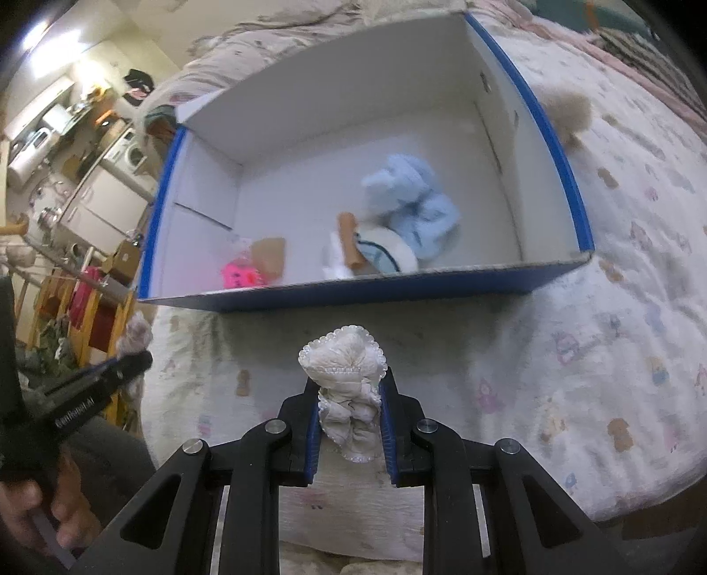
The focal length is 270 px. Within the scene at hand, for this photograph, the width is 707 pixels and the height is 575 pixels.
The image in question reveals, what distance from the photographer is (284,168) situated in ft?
1.04

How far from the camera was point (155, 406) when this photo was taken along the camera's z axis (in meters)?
0.30

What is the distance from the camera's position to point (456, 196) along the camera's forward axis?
0.23 meters

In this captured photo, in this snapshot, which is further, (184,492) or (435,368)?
(435,368)

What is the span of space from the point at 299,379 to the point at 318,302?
2.87 inches

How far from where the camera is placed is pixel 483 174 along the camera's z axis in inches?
8.66

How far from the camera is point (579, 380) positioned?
0.15 meters

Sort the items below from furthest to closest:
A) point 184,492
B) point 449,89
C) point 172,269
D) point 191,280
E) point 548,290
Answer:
point 191,280 → point 172,269 → point 449,89 → point 548,290 → point 184,492

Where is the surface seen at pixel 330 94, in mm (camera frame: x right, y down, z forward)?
(-23, -230, 229)

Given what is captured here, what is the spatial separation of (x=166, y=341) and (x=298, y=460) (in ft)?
1.26

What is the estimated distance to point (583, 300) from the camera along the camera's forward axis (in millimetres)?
166

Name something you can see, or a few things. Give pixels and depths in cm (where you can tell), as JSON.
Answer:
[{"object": "box", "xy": [363, 297]}, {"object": "bed", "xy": [575, 354], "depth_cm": 15.7}]

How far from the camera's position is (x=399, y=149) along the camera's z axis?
25.8 centimetres

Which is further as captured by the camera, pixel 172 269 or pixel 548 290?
pixel 172 269

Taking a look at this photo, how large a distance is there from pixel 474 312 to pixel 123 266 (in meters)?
2.32

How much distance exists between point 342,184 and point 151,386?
1.282 ft

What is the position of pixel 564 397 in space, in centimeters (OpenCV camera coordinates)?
(16.1, 6.8, 15.0)

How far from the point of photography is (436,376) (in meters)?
0.20
